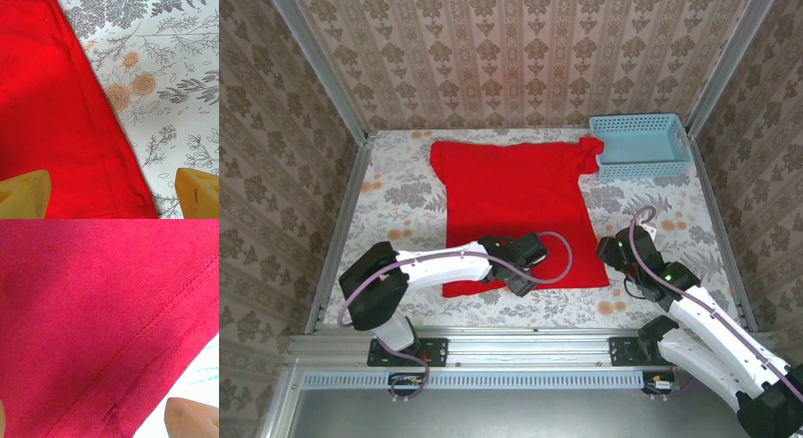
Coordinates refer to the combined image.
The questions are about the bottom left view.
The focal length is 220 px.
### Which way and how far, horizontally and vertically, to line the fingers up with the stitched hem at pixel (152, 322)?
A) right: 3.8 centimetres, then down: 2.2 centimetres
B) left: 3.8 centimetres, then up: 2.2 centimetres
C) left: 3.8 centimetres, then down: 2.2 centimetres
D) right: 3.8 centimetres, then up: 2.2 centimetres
D)

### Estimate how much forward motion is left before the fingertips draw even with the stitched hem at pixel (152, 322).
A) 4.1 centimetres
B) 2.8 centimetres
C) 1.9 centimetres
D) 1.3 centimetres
A)

